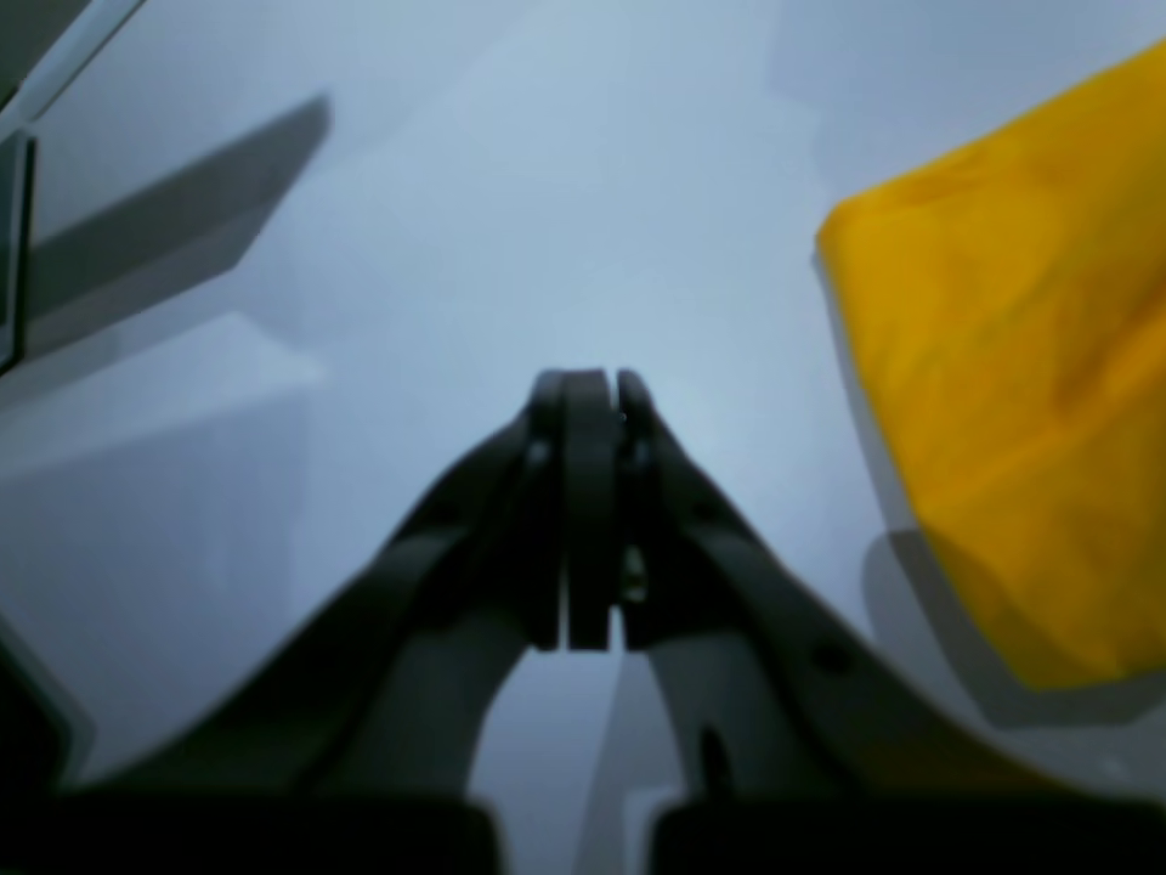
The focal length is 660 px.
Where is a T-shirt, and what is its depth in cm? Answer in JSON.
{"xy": [1105, 366], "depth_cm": 17.4}
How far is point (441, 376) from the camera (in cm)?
30.4
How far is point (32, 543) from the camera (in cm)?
43.0
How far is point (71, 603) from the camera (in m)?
0.397
